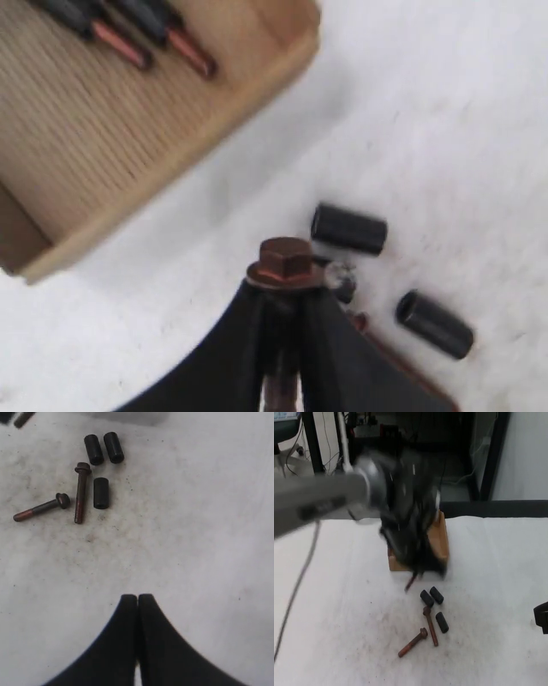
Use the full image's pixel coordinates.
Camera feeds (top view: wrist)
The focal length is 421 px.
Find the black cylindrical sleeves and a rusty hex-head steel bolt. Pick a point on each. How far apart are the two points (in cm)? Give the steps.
Black cylindrical sleeves: pixel (348, 229), depth ≈ 22.2 cm
Rusty hex-head steel bolt: pixel (284, 260), depth ≈ 10.2 cm
Offset in the image plane ≈ 3.7 cm
Depth offset = 22.2 - 10.2 = 12.0 cm
Straight-line distance = √(offset in the image plane² + depth offset²) = √(3.7² + 12.0²) = 12.6 cm
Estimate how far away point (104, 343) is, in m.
0.227
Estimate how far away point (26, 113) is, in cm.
22.6
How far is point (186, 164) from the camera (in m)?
0.212
